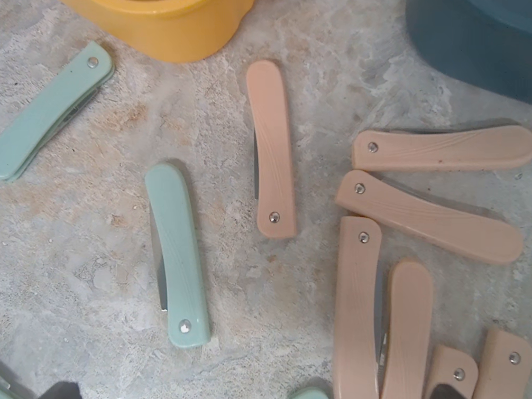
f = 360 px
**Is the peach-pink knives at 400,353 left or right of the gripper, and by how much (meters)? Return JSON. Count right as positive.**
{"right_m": 0.076}

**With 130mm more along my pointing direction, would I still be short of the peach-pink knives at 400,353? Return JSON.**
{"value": false}

